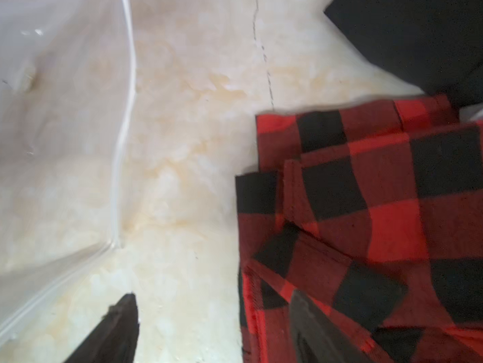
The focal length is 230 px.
(1) Based on this wrist cam shot, is the folded shirt at (393, 210) left of where the TCP is now?
[A] Yes [B] No
Solution: [B] No
(2) How much approach distance remains between the fingertips and the folded shirt at (393, 210)?
[A] 13.4 cm [B] 23.9 cm [C] 42.6 cm [D] 7.5 cm
Solution: [D] 7.5 cm
